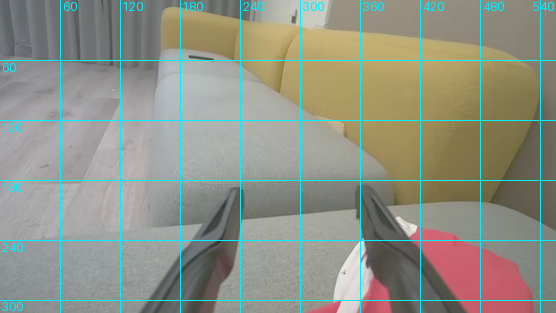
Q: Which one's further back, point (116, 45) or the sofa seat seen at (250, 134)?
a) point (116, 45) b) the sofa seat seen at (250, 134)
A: a
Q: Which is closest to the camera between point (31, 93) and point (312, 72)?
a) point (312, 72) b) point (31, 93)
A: a
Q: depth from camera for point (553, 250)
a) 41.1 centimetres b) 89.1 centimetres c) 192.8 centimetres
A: a
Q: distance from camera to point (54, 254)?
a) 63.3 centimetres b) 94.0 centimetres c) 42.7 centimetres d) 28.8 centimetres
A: d
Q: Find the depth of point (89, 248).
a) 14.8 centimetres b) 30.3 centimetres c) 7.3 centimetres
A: b
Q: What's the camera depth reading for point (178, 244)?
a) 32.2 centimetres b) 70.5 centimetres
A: a
